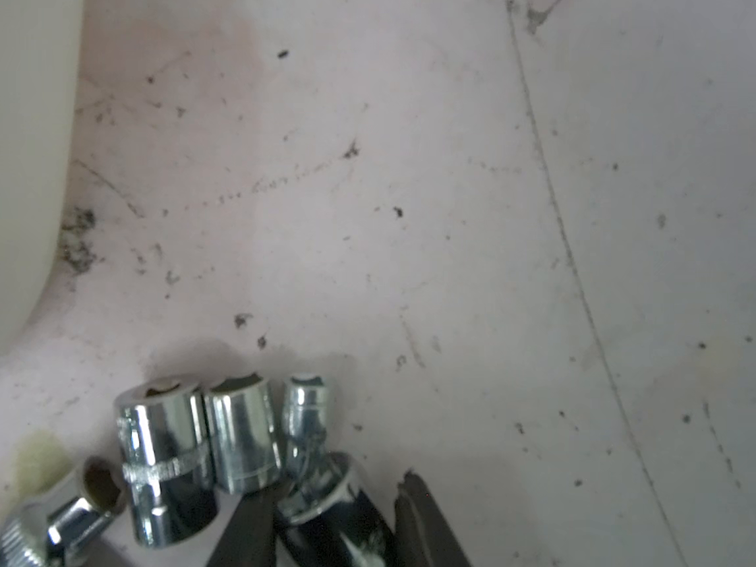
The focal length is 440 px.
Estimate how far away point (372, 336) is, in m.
0.101
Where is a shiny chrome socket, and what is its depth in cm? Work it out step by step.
Location: (163, 432)
Edge pixels: (123, 467), (210, 457)
Size in the image = √((210 - 123)² + (467 - 457)²) = 88 px
Actual size ≈ 1.6 cm
Depth = focal length × actual size / size in the image = 440 × 1.6 / 88 = 8.0 cm
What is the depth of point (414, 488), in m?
0.088
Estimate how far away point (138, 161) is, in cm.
9.7
